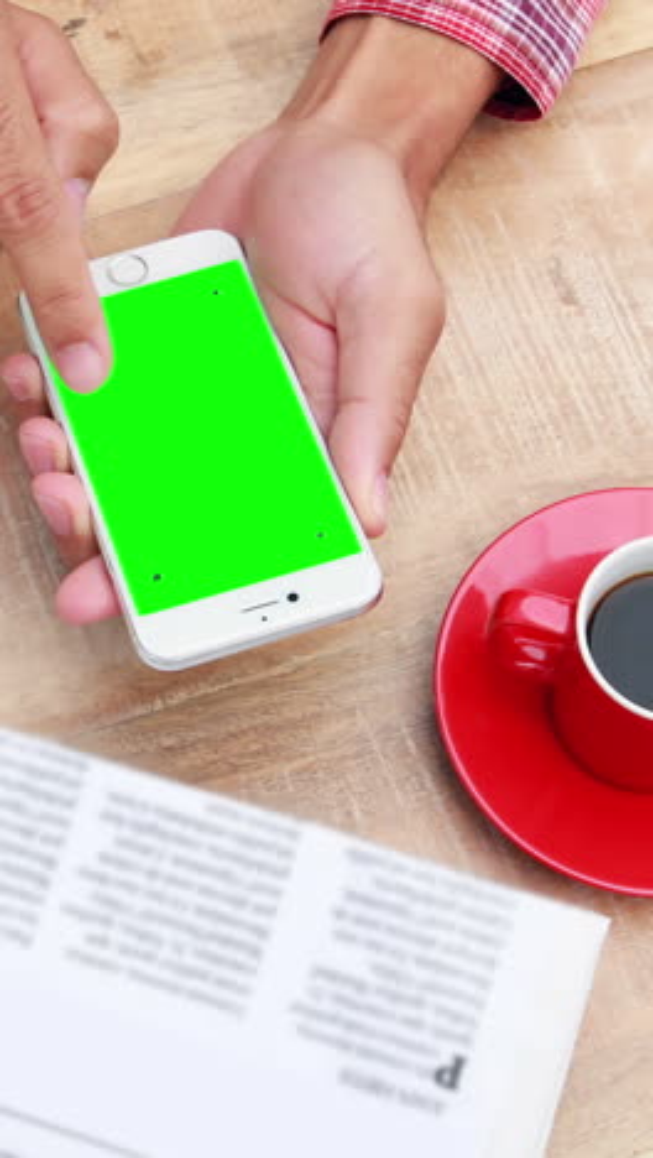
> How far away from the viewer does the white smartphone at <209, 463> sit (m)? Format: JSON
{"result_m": 0.563}
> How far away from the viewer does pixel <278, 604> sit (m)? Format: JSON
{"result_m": 0.555}
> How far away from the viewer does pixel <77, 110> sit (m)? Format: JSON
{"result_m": 0.610}
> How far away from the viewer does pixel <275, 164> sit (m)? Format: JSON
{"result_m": 0.624}
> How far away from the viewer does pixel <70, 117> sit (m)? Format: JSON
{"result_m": 0.606}
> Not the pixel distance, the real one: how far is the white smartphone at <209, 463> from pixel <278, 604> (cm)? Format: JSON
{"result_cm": 4.6}
